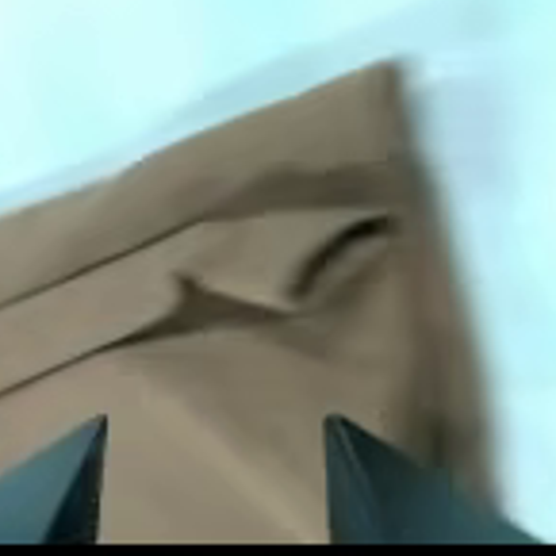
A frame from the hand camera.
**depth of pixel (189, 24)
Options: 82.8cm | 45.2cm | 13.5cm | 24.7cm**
24.7cm

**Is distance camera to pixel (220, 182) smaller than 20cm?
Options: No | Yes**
No

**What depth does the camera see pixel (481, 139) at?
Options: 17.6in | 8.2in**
8.2in

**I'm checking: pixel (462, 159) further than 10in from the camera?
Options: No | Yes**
No

